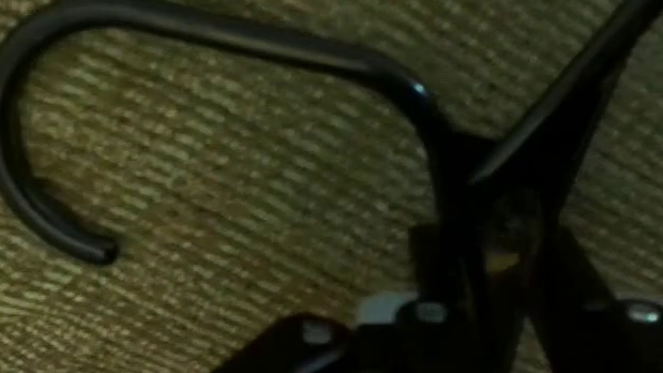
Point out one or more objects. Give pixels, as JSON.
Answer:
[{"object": "black hanger", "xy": [284, 44]}]

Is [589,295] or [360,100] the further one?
[360,100]

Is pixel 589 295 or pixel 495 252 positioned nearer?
pixel 589 295

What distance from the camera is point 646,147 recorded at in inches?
6.99

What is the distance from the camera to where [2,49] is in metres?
0.142

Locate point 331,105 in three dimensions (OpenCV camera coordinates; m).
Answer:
(0.000, -0.017, 0.161)

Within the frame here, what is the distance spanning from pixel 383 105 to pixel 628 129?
57 millimetres

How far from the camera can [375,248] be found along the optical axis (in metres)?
0.176

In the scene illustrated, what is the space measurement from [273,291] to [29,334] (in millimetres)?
54

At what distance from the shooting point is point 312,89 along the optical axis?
159mm

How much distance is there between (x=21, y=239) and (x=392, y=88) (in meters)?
0.082

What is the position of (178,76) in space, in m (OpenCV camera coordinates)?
(-0.030, -0.021, 0.154)

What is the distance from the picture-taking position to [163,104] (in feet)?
0.511

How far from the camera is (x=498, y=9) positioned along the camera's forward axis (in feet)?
0.519

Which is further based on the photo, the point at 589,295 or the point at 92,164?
the point at 92,164

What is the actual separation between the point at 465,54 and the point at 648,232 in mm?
65

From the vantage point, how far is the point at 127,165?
159 mm

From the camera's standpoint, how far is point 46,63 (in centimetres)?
14.8
